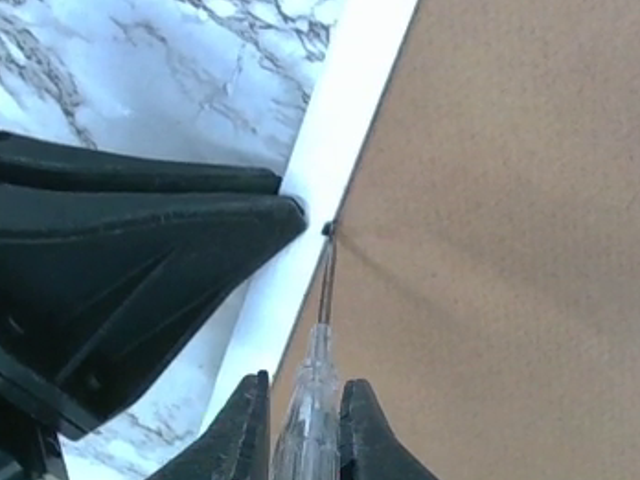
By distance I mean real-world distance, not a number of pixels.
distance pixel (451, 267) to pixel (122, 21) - 5.1 inches
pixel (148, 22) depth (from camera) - 9.2 inches
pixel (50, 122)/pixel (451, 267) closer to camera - pixel (451, 267)
